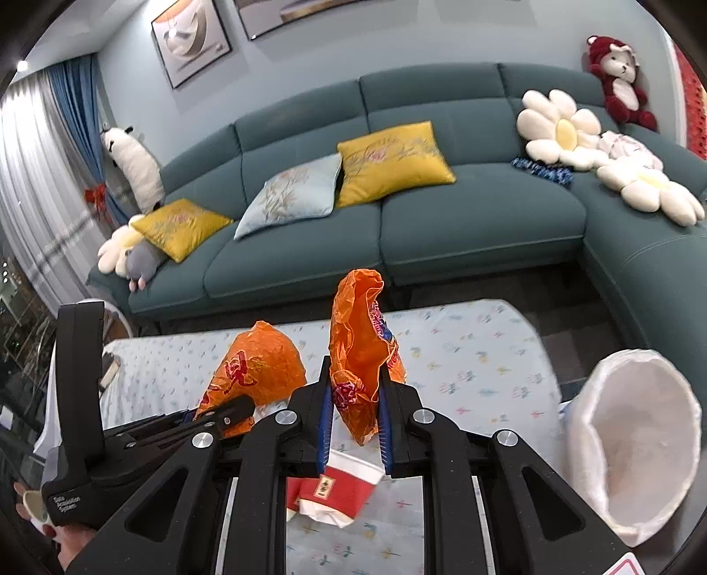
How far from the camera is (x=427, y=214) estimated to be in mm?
774

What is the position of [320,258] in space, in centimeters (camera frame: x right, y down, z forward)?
(-10.9, -12.1, 84.6)

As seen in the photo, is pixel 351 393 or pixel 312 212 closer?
pixel 351 393

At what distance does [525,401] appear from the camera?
0.912 feet

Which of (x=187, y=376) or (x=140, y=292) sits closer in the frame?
(x=187, y=376)

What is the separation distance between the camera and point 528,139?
35.90 inches

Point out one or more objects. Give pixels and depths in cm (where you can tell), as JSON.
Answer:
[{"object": "white trash bag", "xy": [636, 447]}, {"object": "desk", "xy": [464, 367], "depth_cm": 34.6}, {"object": "teal sofa", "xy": [477, 221], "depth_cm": 71.4}, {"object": "red plush bear", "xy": [619, 84]}]

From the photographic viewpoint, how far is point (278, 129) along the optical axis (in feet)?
3.90

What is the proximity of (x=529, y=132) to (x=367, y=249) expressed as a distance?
3.126ft

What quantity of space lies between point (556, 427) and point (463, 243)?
1.934 ft

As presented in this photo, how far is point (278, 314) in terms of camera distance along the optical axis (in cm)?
107.0

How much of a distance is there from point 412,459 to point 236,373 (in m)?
0.17

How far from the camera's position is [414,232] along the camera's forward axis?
0.77 m

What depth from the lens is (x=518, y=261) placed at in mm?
753

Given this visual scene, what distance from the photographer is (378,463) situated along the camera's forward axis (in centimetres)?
28.3

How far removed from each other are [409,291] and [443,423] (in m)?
0.95

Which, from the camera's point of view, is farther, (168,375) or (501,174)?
(501,174)

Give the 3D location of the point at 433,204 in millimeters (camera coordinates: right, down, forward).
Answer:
(241, -286, 791)
